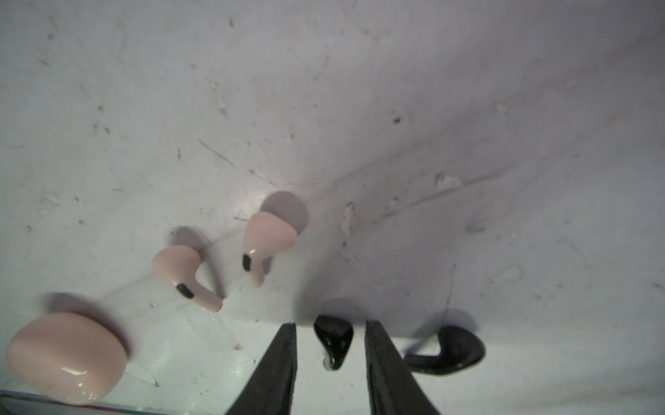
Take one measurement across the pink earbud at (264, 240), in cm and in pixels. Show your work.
True span ≈ 1.9 cm
Edges: (243, 267), (282, 219)
Span in pixels = √((282 - 243)² + (267 - 219)²) = 62 px
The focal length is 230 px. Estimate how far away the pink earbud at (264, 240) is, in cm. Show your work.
Distance = focal length × true span / span in pixels = 230 × 1.9 / 62 = 7.0 cm
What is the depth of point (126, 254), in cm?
9.8
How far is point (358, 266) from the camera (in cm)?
8.7
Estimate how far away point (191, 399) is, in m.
0.142
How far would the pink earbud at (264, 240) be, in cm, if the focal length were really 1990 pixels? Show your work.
Distance = focal length × true span / span in pixels = 1990 × 1.9 / 62 = 61.0 cm
